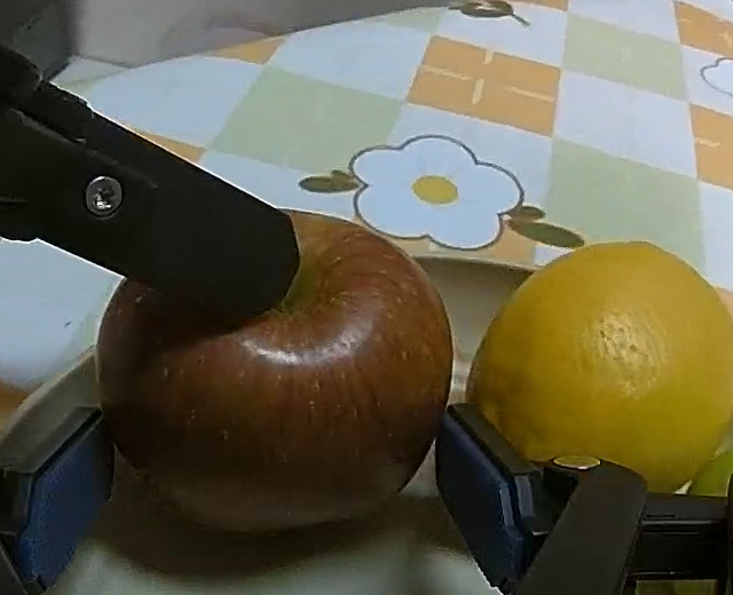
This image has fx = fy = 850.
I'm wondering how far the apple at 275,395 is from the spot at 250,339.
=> about 0.9 cm
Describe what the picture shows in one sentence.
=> A black gripper with blue pads is positioned around a red apple on a pale dish, beside a yellow fruit, with a checked floral tablecloth behind them.
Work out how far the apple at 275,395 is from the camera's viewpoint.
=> about 12.2 cm
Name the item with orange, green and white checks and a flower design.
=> A tablecloth
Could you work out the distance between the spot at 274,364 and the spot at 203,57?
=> about 22.7 cm
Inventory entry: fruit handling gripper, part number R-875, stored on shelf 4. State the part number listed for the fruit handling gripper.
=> The part number is R-875.
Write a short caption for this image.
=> Gripper around a red apple
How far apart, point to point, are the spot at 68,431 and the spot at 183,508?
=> about 2.8 cm
